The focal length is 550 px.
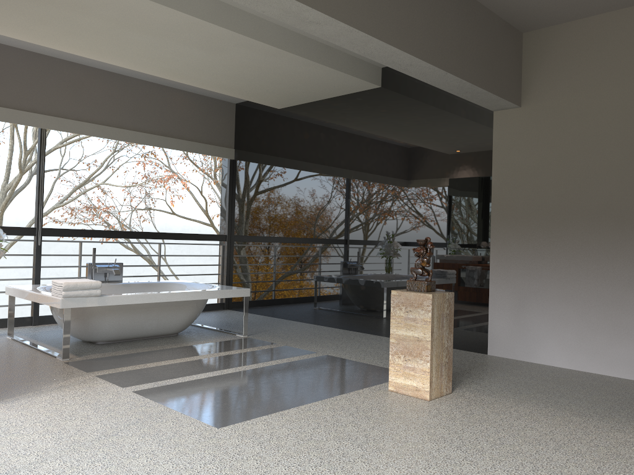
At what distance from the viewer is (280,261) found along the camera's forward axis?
23.7ft

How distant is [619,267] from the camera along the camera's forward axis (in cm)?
444

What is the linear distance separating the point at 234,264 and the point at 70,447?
5299 millimetres

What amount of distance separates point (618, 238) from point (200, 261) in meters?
6.80

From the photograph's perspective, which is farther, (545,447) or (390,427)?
(390,427)

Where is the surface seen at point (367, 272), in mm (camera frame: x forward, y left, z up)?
(6215, -571, -458)

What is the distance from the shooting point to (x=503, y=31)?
4.76 metres

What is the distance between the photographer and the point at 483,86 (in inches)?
177

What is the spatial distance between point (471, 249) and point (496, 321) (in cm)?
72

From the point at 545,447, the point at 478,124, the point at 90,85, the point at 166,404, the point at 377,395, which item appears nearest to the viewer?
the point at 545,447

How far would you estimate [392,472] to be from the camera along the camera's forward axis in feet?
8.00

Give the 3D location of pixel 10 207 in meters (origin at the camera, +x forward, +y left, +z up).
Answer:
(7.15, 3.99, 0.32)

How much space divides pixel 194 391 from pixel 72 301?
4.97 feet

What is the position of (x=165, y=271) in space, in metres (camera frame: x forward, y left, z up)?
(8.88, 2.46, -0.64)

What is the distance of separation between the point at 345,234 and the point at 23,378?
3679 mm

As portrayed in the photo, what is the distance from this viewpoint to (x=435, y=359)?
3.63 m

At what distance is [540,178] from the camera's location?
490 centimetres

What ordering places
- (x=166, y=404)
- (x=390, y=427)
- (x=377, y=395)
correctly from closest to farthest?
(x=390, y=427) → (x=166, y=404) → (x=377, y=395)

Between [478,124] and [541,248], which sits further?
[478,124]

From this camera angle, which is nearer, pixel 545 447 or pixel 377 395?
pixel 545 447

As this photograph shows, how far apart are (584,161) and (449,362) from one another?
2212mm

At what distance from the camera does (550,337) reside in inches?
189

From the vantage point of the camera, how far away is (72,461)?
2460mm
